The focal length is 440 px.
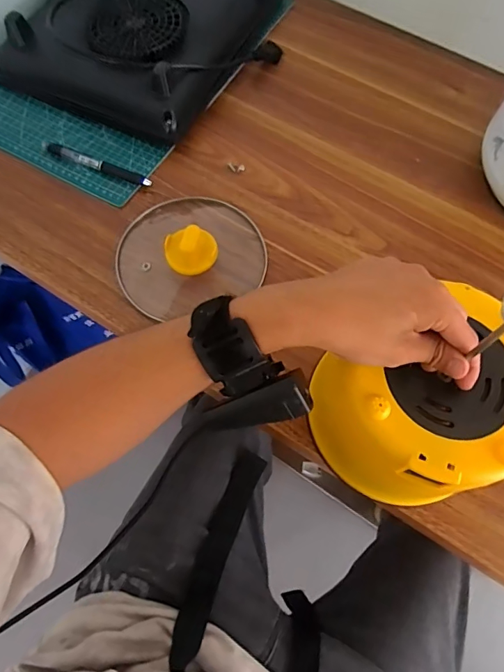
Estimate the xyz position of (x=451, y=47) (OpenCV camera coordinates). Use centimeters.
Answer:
(30.1, -43.6, 67.2)

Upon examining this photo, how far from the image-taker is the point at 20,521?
260 mm

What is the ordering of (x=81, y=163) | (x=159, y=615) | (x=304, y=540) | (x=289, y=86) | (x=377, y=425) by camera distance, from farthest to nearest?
(x=304, y=540) > (x=289, y=86) > (x=81, y=163) > (x=159, y=615) > (x=377, y=425)

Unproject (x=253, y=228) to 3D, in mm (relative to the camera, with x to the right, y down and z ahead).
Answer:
(1, -122, 505)

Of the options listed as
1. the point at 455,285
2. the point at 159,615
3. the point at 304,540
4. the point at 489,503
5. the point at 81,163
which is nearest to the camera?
the point at 455,285

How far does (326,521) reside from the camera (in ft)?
3.344

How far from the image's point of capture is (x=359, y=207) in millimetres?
527

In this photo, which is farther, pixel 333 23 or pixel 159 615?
pixel 333 23

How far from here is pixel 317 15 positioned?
676 mm

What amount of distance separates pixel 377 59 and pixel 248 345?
23.12 inches

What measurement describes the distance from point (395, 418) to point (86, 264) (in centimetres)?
35.7

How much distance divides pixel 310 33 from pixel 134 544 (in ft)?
2.442

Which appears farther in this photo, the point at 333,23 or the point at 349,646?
the point at 333,23

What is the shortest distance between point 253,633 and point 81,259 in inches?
17.74

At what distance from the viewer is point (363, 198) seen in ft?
1.750

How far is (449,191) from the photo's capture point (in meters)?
0.550

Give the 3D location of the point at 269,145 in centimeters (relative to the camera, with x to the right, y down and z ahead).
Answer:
(2.2, -24.0, 56.2)

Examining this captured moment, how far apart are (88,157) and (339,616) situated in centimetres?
63.1

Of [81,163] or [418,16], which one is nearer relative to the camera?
[81,163]

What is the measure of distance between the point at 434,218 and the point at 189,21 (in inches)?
15.33

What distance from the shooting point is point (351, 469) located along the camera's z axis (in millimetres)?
404

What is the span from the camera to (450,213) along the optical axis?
0.534 metres

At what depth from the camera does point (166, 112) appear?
1.707 ft
